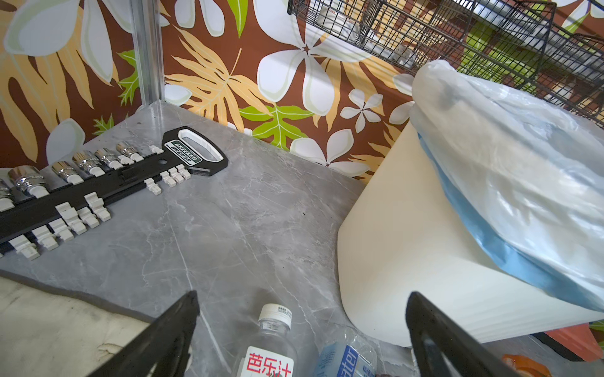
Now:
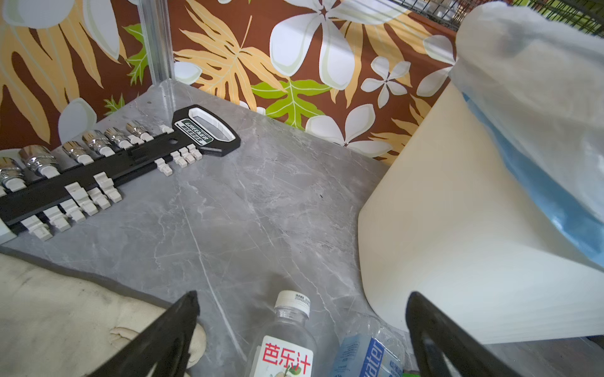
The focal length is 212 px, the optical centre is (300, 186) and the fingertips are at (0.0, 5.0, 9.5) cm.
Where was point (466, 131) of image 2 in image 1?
[420, 163]
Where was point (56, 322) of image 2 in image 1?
[44, 340]
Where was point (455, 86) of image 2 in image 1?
[412, 125]
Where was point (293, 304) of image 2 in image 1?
[276, 317]
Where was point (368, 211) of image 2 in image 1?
[346, 227]
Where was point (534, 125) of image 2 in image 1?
[460, 165]
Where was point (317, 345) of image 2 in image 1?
[298, 355]
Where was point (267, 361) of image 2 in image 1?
[250, 370]
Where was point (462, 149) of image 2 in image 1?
[417, 177]
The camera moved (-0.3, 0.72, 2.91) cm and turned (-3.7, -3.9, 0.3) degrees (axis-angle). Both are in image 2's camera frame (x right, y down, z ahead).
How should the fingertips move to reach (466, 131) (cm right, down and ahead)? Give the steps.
Match in image 1: (420, 163)
Lens distortion: small
Without the rotation = (420, 163) rotated by (3.7, 3.9, -0.3) degrees = (441, 147)
Shift in x = 441 - 466 = -25 px
Pixels from centre = 441 - 300 = 141 px
Depth = (focal length * move right - pixels from centre * move ahead) / shift = (212 * (-0.3) - 141 * 2.91) / (-25) = (-63.6 - 410.31) / (-25) = -473.91 / (-25) = 19.0 cm
Right of the camera ~ 14.9 cm
Down from the camera ~ -4.6 cm
Offset = (right, down, depth) - fingertips = (14.9, -4.6, 19.0) - (0.0, 5.0, 9.5) = (14.9, -9.6, 9.5) cm
If I closed now, would that point be between the fingertips? no
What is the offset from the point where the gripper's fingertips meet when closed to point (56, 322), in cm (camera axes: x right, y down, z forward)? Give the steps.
Match in image 1: (44, 340)
Lens distortion: small
Without the rotation = (44, 340) rotated by (3.7, 3.9, -0.3) degrees = (87, 311)
Shift in x = 87 - 56 = 31 px
Pixels from centre = 87 - 300 = -213 px
Depth = (focal length * move right - pixels from centre * move ahead) / shift = (212 * (-0.3) - (-213) * 2.91) / 31 = (-63.6 - (-619.83)) / 31 = 556.23 / 31 = 17.9 cm
Right of the camera ~ -20.8 cm
Down from the camera ~ 10.8 cm
Offset = (right, down, depth) - fingertips = (-20.8, 10.8, 17.9) - (0.0, 5.0, 9.5) = (-20.8, 5.8, 8.4) cm
If I closed now, would that point be between the fingertips? no
